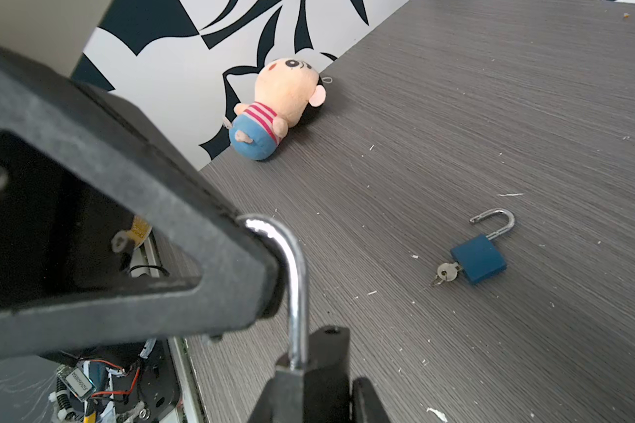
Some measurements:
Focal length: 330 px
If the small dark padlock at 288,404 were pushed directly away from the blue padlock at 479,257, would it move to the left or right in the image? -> left
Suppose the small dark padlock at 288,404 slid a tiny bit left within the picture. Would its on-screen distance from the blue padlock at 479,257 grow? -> yes
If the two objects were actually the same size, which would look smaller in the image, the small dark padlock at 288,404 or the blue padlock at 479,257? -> the blue padlock
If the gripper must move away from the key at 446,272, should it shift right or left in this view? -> left
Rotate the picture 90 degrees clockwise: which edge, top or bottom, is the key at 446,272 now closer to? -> bottom
